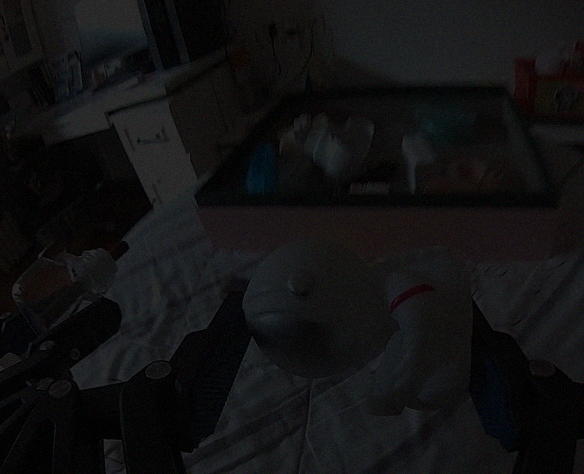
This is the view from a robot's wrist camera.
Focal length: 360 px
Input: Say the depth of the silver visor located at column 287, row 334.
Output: The camera is 4 inches from the silver visor located at column 287, row 334.
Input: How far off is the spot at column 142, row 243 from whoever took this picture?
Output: Somewhere near 14 inches.
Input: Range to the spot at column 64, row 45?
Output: That's 63 inches.
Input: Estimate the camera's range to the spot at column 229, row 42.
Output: Estimated at 51 inches.
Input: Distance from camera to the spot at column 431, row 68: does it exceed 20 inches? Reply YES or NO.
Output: YES
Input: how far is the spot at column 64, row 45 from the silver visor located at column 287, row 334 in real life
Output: Just about 92 inches.
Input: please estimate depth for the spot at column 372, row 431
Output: About 6 inches from the camera.
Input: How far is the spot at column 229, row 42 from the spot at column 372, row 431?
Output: Around 58 inches, point to point.
